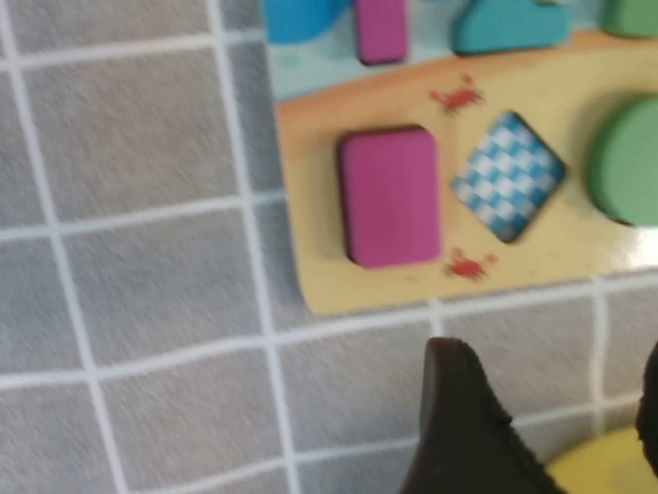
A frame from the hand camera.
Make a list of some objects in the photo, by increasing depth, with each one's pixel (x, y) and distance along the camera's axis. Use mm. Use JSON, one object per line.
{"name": "magenta rectangular block", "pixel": [382, 36], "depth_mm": 144}
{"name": "teal boat puzzle piece", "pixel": [485, 26], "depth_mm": 147}
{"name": "magenta rectangular block", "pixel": [390, 180], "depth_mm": 152}
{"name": "green round block", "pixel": [622, 177], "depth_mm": 159}
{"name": "wooden puzzle board", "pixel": [567, 94], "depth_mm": 160}

